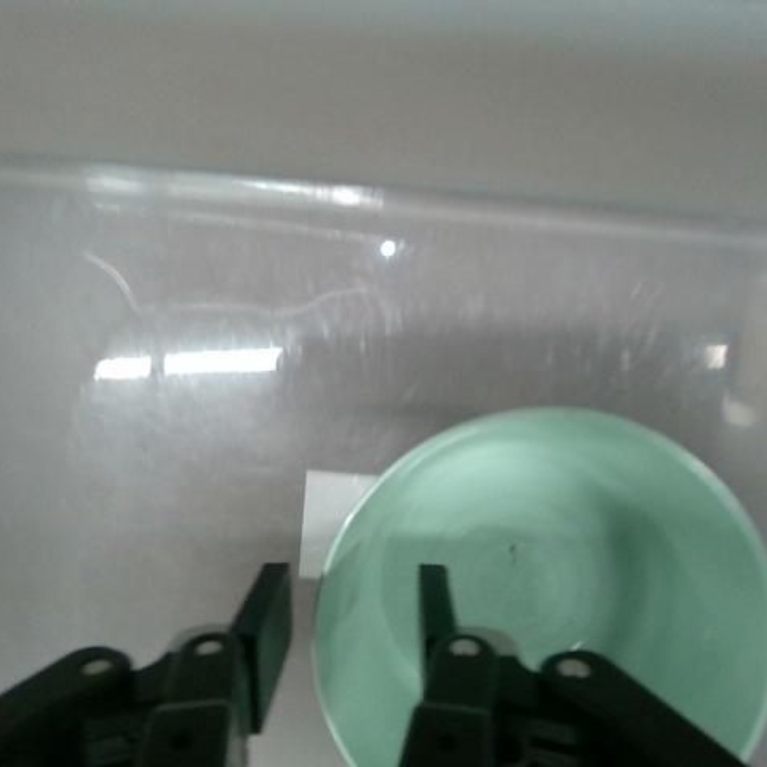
What direction, left or right, puts the gripper in line with the bowl located at (563, 592)?
=> right
If the end effector travels 2 cm straight along where it's pointed, does it stop short of the bowl located at (563, 592)?
=> yes
